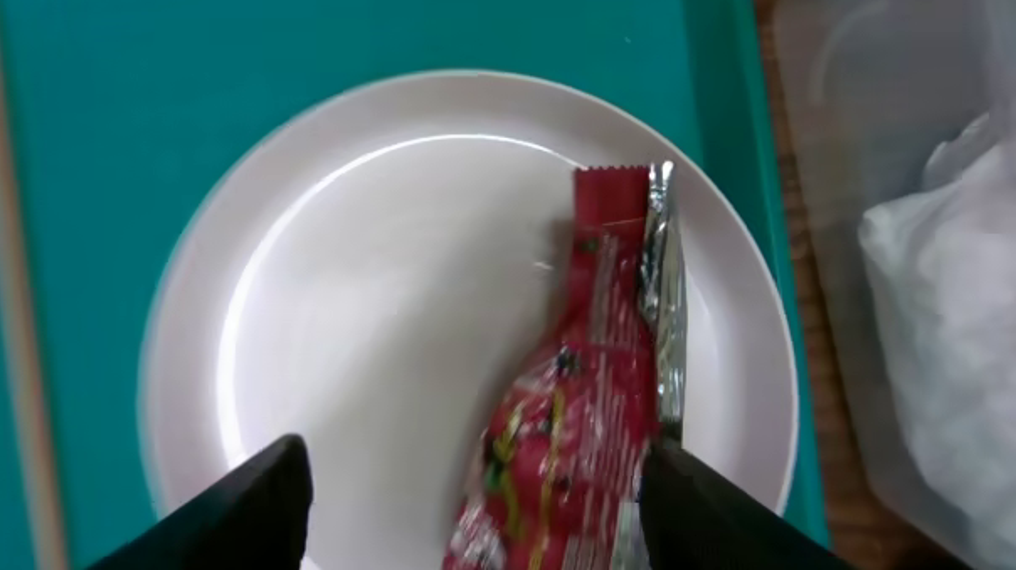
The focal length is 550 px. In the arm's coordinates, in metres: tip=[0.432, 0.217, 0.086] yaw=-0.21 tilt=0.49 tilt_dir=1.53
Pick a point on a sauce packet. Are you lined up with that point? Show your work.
Sauce packet: pixel (587, 387)
Spot straight below the gripper: (495, 387)
Offset right in the picture ≈ 0.027 m
Offset up in the picture ≈ 0.004 m
Picture right, in the arm's axes = (cos(yaw), sin(yaw)) = (cos(-0.21), sin(-0.21)) = (0.978, -0.208)
Picture up, in the arm's axes = (-sin(yaw), cos(yaw)) = (0.208, 0.978)
Move = offset right × picture right + offset up × picture up = 0.027 × (0.978, -0.208) + 0.004 × (0.208, 0.978) = (0.027, -0.002) m
Target = tip + move = (0.432, 0.217) + (0.027, -0.002) = (0.459, 0.215) m
Distance to move = √(0.027² + (-0.002)²) = 0.027 m
Lined up (within 0.02 m)? 0.027 ≥ 0.02, so no
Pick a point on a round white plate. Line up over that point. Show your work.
Round white plate: pixel (379, 303)
Spot straight below the gripper: (495, 387)
Offset right in the picture ≈ -0.038 m
Offset up in the picture ≈ 0.026 m
Picture right, in the arm's axes = (cos(yaw), sin(yaw)) = (cos(-0.21), sin(-0.21)) = (0.978, -0.208)
Picture up, in the arm's axes = (-sin(yaw), cos(yaw)) = (0.208, 0.978)
Move = offset right × picture right + offset up × picture up = -0.038 × (0.978, -0.208) + 0.026 × (0.208, 0.978) = (-0.032, 0.033) m
Target = tip + move = (0.432, 0.217) + (-0.032, 0.033) = (0.400, 0.250) m
Distance to move = √((-0.032)² + 0.033²) = 0.046 m
Lined up before moving (within 0.02 m)? 0.046 ≥ 0.02, so no
